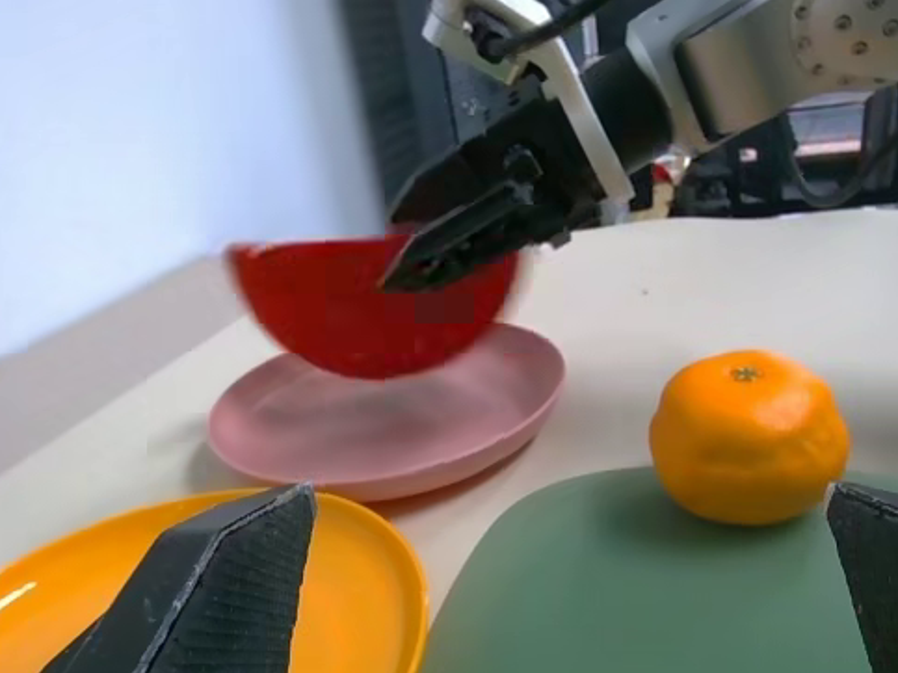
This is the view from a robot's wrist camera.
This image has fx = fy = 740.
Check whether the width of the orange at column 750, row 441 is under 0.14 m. yep
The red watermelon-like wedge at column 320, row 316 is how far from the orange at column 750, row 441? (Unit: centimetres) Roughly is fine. Roughly 21 cm in a straight line.
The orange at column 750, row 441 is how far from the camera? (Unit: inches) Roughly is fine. Estimated at 10 in.
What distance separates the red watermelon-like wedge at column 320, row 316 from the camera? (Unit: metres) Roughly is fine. Its depth is about 0.36 m.
